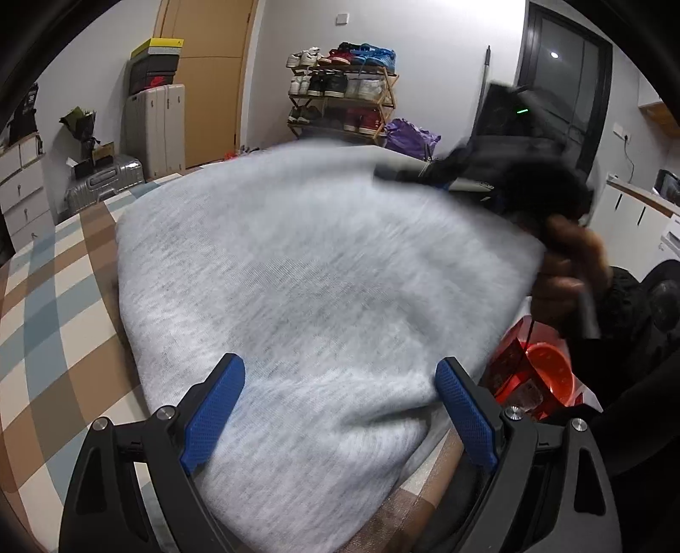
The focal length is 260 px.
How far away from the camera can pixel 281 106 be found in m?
1.687

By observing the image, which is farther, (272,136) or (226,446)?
(272,136)

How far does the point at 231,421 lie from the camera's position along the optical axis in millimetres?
90

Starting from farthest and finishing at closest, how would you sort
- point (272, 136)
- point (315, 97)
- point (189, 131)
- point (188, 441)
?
point (272, 136)
point (189, 131)
point (315, 97)
point (188, 441)

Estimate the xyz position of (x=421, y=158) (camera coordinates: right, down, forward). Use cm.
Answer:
(38.6, -63.4, 110.5)

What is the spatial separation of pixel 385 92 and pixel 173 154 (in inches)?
50.88

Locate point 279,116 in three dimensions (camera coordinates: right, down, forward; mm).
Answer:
(-491, -1407, 1746)

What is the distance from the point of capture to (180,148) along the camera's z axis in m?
1.253

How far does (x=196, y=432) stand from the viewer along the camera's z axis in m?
0.066

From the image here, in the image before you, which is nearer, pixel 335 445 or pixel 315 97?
pixel 335 445

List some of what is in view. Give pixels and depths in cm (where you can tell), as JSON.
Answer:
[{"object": "silver suitcase", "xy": [103, 185]}, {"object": "shoe rack", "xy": [344, 94], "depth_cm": 114.4}, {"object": "wooden door", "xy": [208, 77]}, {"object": "grey garment", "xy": [305, 272]}, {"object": "red basin", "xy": [548, 370]}]

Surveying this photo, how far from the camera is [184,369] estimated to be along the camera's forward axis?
0.110 metres

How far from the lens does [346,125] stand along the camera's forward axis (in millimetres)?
1272

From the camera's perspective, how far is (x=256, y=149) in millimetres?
1897

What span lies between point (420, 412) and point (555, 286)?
0.486ft

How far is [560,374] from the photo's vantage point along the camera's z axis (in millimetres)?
417

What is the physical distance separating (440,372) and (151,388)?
0.464 ft

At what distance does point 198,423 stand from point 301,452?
4.3cm
